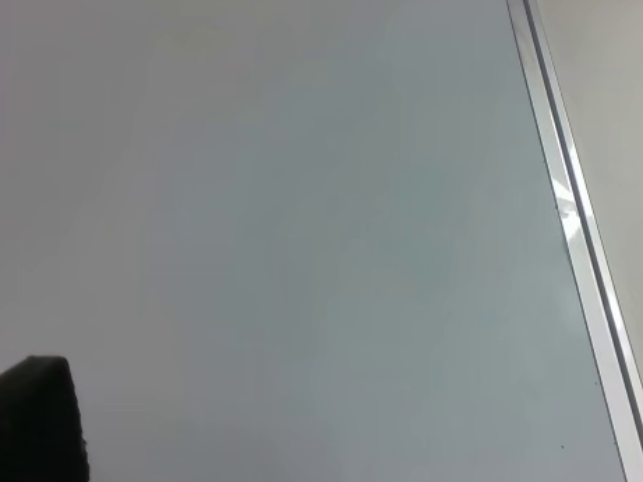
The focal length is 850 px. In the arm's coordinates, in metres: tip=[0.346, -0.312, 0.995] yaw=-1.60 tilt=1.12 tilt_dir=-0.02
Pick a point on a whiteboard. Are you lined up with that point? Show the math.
Whiteboard: at (248, 230)
Spot straight below the gripper: below the picture
Offset right in the picture ≈ -0.083 m
Offset up in the picture ≈ 0.223 m
Picture right, in the arm's axes = (cos(yaw), sin(yaw)) = (cos(-1.60), sin(-1.60)) = (-0.029, -1.000)
Picture up, in the arm's axes = (-sin(yaw), cos(yaw)) = (1.000, -0.029)
Move = offset right * picture right + offset up * picture up = -0.083 * (-0.029, -1.000) + 0.223 * (1.000, -0.029) = (0.225, 0.077) m
New position = tip + move = (0.346, -0.312) + (0.225, 0.077) = (0.571, -0.235) m
Length of the move = sqrt(0.225^2 + 0.077^2) = 0.238 m
Lined up (within 0.02 m)? 0.238 >= 0.02, so no
